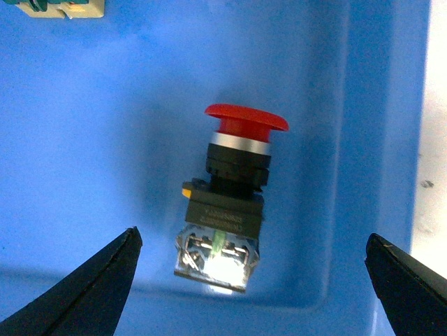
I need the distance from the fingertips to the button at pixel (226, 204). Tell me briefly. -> Approximately 2.0 cm.
